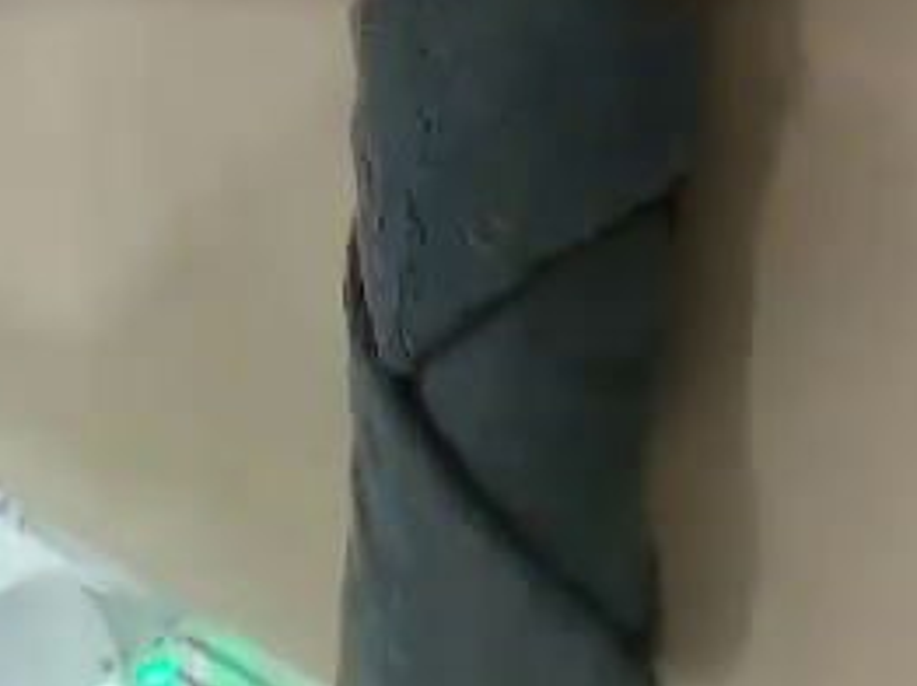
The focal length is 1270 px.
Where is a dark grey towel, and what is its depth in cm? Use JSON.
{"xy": [526, 47], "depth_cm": 23.4}
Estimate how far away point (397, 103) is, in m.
0.248
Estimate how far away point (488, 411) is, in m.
0.258
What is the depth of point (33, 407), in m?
0.539
